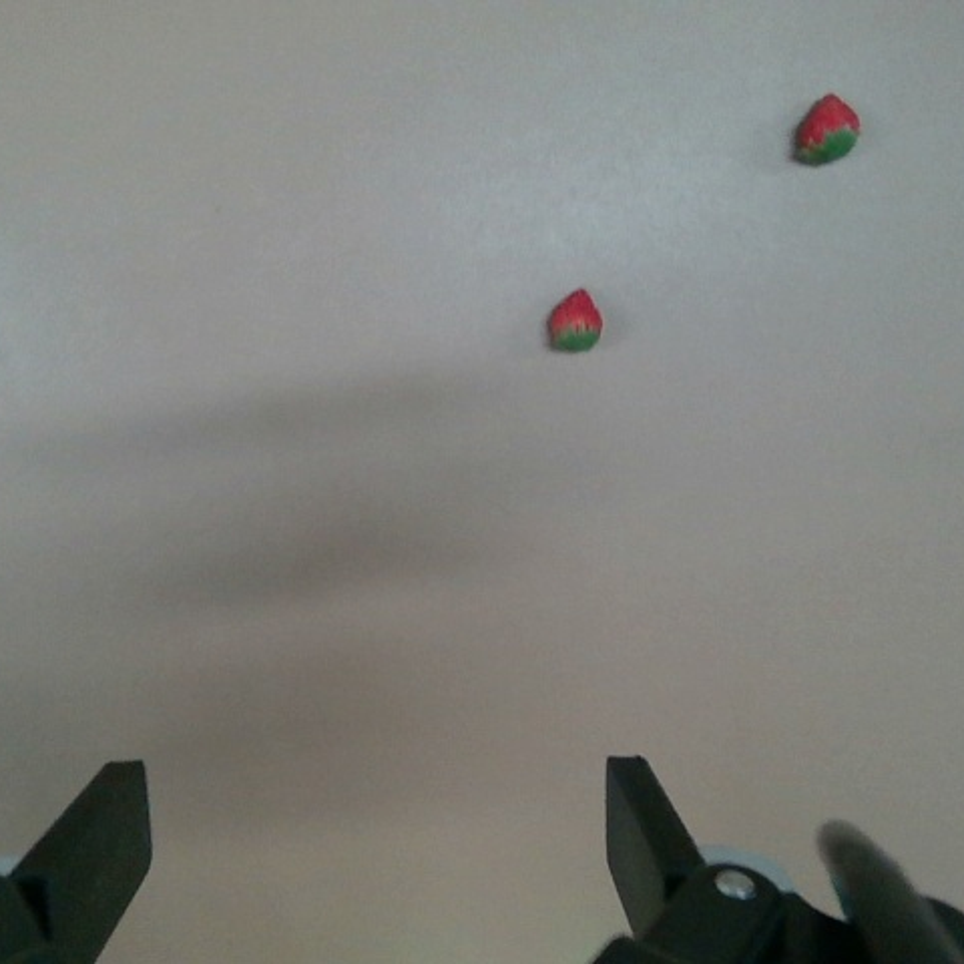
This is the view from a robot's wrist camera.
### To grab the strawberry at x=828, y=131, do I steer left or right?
right

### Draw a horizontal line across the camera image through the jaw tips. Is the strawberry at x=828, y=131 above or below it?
above

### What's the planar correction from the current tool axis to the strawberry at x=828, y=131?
24.2 cm to the right, then 22.8 cm up

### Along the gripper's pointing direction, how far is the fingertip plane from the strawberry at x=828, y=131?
30.2 cm

